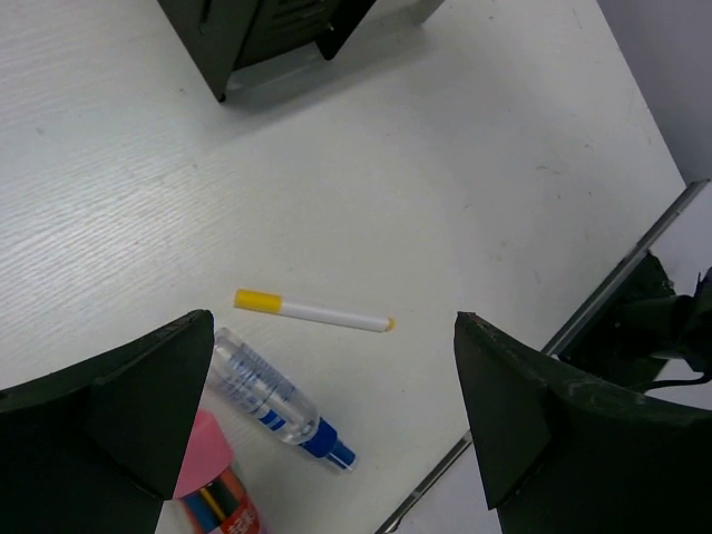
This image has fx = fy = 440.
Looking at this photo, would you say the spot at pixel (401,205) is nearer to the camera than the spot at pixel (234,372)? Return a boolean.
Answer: False
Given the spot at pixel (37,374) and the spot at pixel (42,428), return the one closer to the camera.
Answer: The spot at pixel (42,428)
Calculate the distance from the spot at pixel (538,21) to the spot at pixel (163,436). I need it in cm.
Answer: Roughly 54.8 cm
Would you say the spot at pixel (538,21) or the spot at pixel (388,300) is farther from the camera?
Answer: The spot at pixel (538,21)
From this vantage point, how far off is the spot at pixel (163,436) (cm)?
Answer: Roughly 11.0 cm
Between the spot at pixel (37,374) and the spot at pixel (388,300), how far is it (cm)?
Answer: Roughly 23.6 cm
